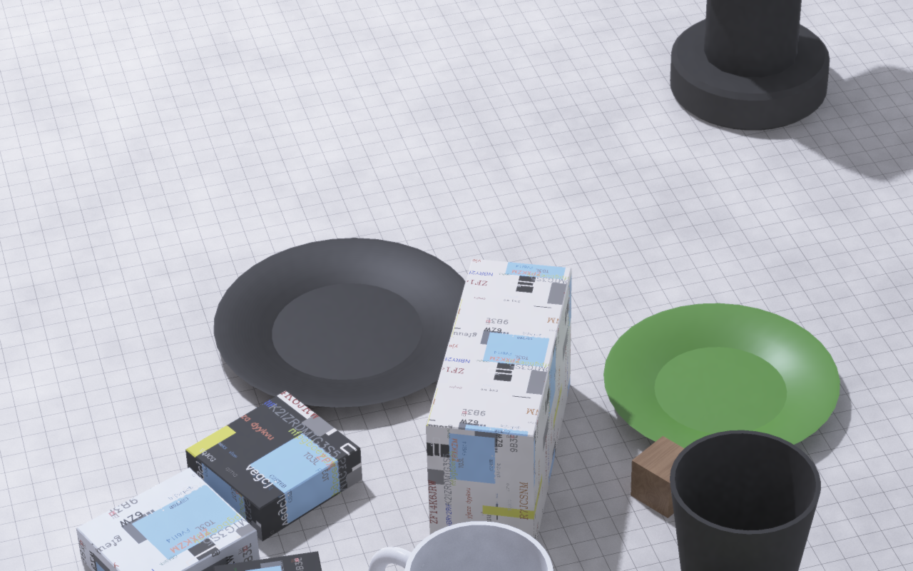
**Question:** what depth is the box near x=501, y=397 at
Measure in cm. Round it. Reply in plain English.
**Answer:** It's 149 centimetres away.

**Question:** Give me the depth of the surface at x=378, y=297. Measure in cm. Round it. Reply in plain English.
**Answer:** Its depth is about 172 centimetres.

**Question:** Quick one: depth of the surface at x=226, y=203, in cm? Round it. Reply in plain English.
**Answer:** 182 centimetres.

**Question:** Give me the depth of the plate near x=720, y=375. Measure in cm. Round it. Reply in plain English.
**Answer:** About 165 centimetres.

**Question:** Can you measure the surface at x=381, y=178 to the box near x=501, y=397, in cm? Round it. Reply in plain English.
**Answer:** That's roughly 40 centimetres.

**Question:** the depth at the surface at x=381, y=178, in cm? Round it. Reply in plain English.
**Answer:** Roughly 184 centimetres.

